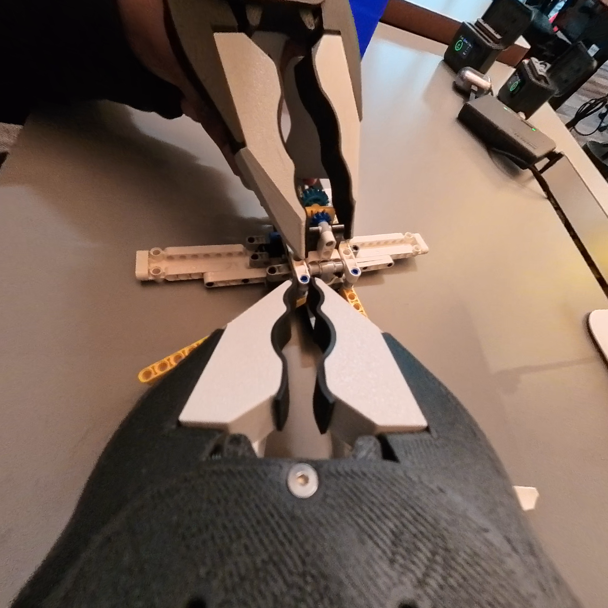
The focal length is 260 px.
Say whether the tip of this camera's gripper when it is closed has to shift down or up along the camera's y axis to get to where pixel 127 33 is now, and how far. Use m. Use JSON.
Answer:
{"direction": "up", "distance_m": 0.135}

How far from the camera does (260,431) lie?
0.071 metres

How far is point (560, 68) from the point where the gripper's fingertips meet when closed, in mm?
611

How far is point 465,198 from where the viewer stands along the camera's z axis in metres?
0.307

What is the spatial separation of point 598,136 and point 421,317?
12.740 ft

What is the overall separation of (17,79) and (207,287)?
195 mm

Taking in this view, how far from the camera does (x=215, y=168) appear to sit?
0.228 m

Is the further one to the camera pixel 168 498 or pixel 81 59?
pixel 81 59

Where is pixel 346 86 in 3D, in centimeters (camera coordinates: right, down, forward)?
(2.3, -11.8, 13.9)

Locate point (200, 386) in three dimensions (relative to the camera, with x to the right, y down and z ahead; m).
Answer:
(-0.030, 0.024, 0.073)

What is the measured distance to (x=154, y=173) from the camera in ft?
0.688

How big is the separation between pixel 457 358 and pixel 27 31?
1.182 feet

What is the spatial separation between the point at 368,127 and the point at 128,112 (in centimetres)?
25.7

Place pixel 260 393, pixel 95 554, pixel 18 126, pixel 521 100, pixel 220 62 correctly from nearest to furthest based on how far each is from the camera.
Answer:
pixel 95 554, pixel 260 393, pixel 220 62, pixel 18 126, pixel 521 100

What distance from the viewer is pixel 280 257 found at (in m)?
0.180

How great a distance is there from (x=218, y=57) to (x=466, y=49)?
555 millimetres

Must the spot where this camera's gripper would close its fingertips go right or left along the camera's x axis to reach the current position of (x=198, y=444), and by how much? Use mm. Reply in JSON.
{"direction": "left", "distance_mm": 25}

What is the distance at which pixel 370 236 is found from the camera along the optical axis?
8.89 inches

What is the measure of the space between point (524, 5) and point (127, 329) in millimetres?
700

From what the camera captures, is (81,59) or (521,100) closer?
(81,59)

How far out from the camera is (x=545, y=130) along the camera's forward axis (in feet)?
1.483

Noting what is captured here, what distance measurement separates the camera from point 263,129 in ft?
0.388

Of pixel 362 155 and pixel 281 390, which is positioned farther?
pixel 362 155

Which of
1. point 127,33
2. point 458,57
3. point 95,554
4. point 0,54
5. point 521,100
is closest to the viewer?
point 95,554

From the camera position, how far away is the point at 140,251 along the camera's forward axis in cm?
17.4

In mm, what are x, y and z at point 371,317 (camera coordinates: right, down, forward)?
(55, 11, 207)

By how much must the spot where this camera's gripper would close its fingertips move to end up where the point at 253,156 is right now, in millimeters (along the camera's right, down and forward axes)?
(-23, -54, -34)
